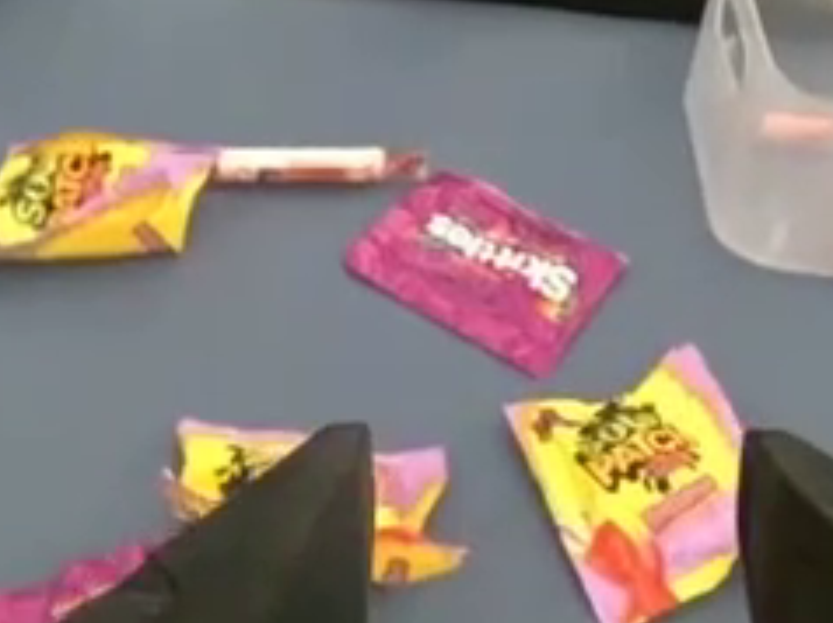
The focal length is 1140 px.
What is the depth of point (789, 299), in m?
0.426
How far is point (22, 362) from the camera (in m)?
0.340
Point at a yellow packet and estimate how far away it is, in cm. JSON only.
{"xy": [89, 197], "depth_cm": 37.6}
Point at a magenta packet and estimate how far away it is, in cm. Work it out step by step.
Pixel: (463, 253)
Edge pixels: (392, 211), (586, 321)
Apparent size = √((586 − 392)² + (321 − 211)²) = 223 px
Physical size ≈ 8.1 cm
Distance = focal length × physical size / apparent size = 1140 × 8.1 / 223 = 41.4 cm
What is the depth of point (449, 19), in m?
0.514
